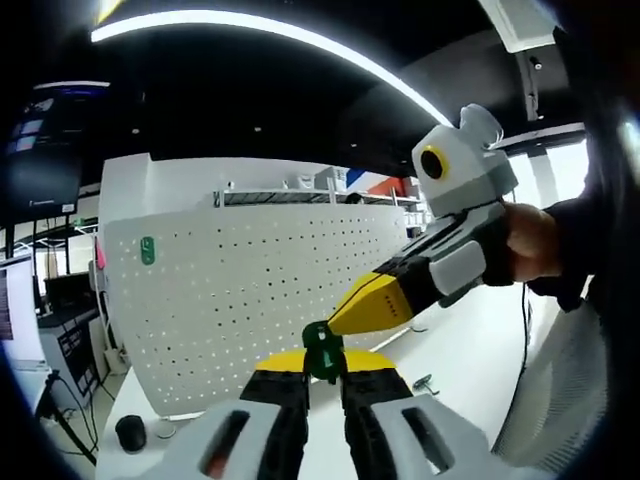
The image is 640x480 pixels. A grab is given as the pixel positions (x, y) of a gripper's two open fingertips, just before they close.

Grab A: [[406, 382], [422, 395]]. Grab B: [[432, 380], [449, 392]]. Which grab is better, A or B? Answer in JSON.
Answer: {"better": "A", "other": "finger_hits_object"}

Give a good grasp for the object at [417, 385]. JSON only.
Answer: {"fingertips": [[405, 391], [438, 377]]}

